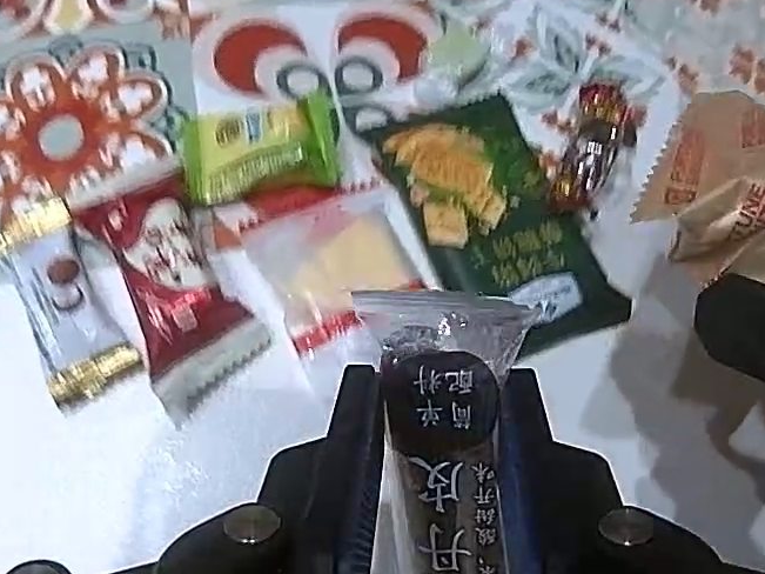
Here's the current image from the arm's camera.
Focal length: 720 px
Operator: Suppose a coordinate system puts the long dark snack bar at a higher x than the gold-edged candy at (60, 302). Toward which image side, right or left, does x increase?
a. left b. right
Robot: b. right
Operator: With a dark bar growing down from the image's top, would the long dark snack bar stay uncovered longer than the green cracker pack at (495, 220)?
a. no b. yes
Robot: b. yes
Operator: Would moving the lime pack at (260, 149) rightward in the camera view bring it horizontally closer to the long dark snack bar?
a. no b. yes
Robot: b. yes
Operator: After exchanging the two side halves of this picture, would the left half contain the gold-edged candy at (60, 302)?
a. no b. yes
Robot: a. no
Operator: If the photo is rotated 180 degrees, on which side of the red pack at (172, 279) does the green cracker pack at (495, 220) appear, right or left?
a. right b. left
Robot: b. left
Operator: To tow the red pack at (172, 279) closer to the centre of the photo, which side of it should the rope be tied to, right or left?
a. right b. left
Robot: a. right
